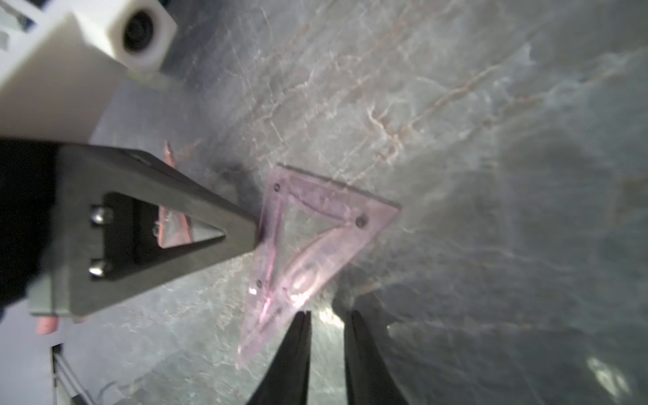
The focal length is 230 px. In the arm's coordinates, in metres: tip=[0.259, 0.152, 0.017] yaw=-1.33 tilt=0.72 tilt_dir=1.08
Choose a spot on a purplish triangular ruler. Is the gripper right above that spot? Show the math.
Purplish triangular ruler: at (361, 215)
Where the gripper would land: (338, 316)
Offset right in the image ≈ 0.012 m
Offset up in the image ≈ 0.043 m
Image right, in the arm's axes = (cos(yaw), sin(yaw)) = (cos(-1.33), sin(-1.33)) = (0.238, -0.971)
Image up, in the arm's axes = (-sin(yaw), cos(yaw)) = (0.971, 0.238)
Move = offset right × image right + offset up × image up = 0.012 × (0.238, -0.971) + 0.043 × (0.971, 0.238) = (0.045, -0.001) m
Goal = tip + move = (0.259, 0.152) + (0.045, -0.001) = (0.304, 0.151) m
Length of the move = √(0.045² + (-0.001)²) = 0.045 m
Lined up (within 0.02 m)? 0.045 ≥ 0.02, so no
